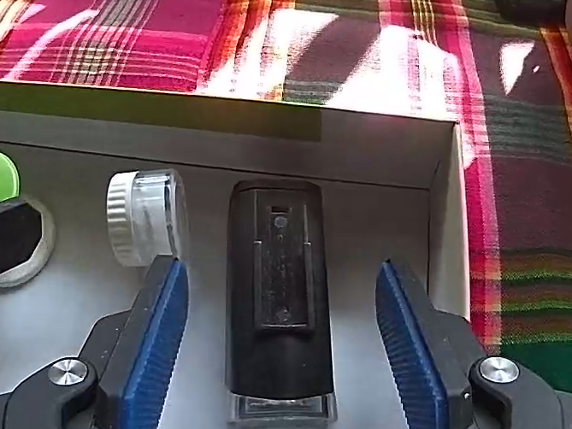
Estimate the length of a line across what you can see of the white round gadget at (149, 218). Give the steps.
Physical size ≈ 2.1 cm
Edge pixels: (107, 222), (185, 215)
Size in the image = √((185 - 107)² + (222 - 215)²) = 78 px
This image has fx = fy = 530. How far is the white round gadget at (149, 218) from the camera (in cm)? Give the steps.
Distance = focal length × physical size / size in the image = 530 × 2.1 / 78 = 14.3 cm
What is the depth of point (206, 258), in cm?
15.3
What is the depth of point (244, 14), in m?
0.220
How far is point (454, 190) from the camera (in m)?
0.130
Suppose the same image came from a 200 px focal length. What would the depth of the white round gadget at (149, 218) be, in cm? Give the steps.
Distance = focal length × physical size / size in the image = 200 × 2.1 / 78 = 5.4 cm
